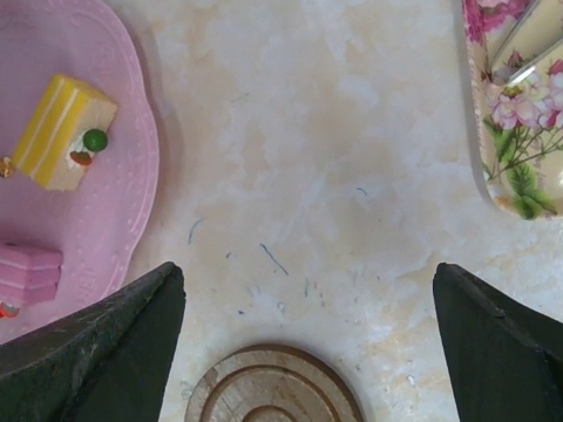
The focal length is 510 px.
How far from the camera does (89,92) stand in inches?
12.56

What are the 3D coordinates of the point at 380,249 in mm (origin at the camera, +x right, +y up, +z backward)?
(56, -21, -282)

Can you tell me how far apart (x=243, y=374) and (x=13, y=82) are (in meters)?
0.255

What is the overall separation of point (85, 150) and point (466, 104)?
0.229m

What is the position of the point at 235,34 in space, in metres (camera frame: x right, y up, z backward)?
(-0.028, 0.108, -0.312)

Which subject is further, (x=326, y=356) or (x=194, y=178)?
(x=194, y=178)

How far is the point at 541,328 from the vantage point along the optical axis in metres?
0.091

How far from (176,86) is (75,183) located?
9.1 centimetres

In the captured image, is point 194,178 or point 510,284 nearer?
point 510,284

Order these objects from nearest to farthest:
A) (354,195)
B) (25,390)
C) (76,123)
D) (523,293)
(25,390), (523,293), (354,195), (76,123)

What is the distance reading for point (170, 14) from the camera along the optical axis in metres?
0.327

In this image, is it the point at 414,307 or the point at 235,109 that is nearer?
the point at 414,307

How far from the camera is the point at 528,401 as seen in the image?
83mm

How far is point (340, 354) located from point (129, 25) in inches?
9.74

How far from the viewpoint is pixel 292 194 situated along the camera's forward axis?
0.982 ft

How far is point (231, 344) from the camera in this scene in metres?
0.312

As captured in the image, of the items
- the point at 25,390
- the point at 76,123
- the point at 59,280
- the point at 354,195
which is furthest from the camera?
the point at 59,280

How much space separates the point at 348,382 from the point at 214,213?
0.419 ft

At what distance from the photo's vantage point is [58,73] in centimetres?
35.3

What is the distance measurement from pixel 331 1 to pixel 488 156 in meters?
0.128

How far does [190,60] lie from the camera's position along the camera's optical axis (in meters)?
0.322

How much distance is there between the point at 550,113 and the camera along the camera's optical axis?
0.250 metres

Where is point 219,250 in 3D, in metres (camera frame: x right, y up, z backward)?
(-0.037, -0.024, -0.315)
